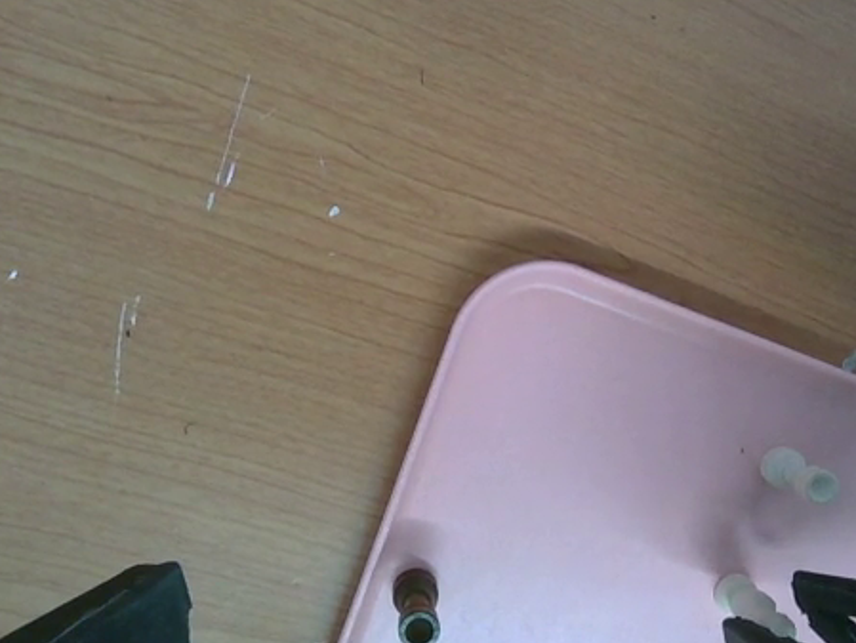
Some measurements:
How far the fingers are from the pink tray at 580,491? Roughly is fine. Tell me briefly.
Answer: About 19 centimetres.
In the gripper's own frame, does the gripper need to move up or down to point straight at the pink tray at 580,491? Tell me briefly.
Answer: The gripper should go down.
